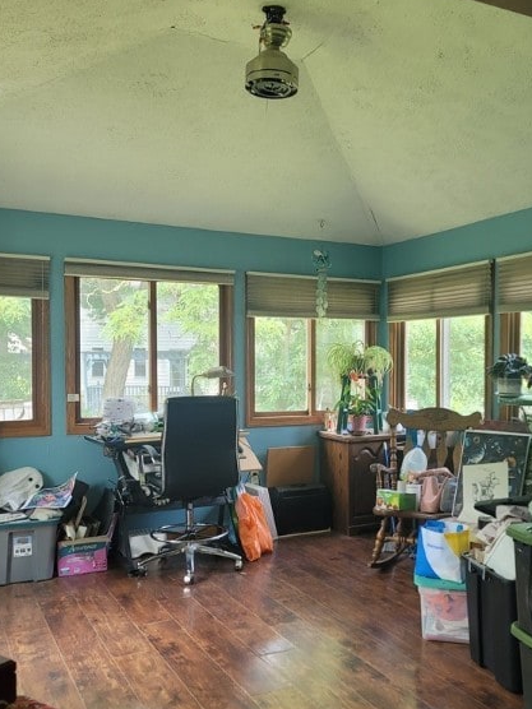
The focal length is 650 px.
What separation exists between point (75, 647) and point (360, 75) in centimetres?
330

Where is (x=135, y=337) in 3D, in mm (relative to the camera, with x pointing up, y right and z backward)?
(123, -973, -4922)

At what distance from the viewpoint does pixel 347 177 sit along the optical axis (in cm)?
490

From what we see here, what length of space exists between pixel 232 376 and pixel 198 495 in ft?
4.45

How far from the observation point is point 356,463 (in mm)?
5003

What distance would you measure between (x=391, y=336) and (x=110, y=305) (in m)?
2.39

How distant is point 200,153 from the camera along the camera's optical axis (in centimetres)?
437

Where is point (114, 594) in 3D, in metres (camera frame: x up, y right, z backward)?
(-1.43, -0.90, -3.79)

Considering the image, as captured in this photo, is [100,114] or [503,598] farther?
[100,114]

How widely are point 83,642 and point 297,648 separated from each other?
104cm

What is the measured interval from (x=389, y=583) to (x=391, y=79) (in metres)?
2.90

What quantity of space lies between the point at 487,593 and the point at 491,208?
2732mm

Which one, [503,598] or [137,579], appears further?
[137,579]

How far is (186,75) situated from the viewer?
143 inches

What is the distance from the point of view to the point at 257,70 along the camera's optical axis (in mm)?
2954

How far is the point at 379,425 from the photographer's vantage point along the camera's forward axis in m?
5.32

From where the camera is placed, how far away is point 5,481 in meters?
4.33

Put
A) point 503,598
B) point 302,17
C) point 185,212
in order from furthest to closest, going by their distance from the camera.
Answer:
point 185,212 → point 302,17 → point 503,598

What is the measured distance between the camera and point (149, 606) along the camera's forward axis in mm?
3590

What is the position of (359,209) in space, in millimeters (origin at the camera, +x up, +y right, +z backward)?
(1158, 752, -5271)

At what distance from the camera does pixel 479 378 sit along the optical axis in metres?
4.71

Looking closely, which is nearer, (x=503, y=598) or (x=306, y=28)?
(x=503, y=598)

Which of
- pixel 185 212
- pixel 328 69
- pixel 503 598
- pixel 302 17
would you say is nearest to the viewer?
pixel 503 598
